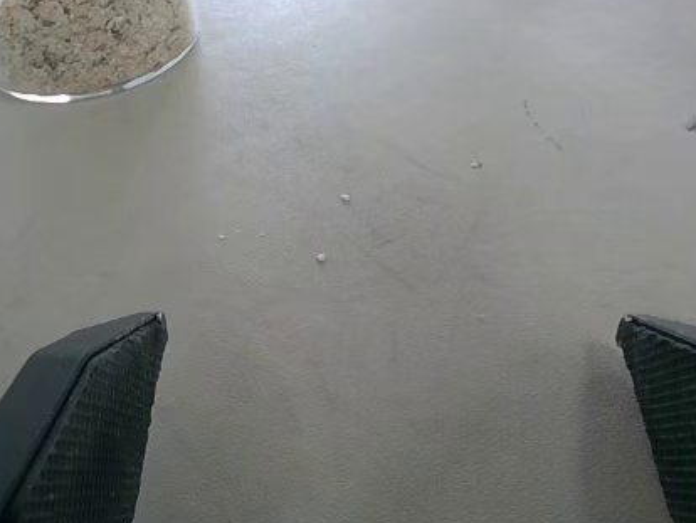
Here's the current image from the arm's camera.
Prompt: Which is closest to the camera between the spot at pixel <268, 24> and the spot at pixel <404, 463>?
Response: The spot at pixel <404, 463>

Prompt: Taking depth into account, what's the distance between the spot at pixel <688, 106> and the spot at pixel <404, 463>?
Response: 10.9 cm

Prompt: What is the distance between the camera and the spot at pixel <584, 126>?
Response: 14.9 cm

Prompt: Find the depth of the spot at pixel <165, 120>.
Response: 16.3 cm

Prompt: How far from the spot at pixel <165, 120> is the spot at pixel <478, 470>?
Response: 11.3 cm

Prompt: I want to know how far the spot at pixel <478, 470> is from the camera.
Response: 9.6 cm

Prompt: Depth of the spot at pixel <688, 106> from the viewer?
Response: 15.2 cm

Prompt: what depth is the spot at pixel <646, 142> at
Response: 14.4 cm

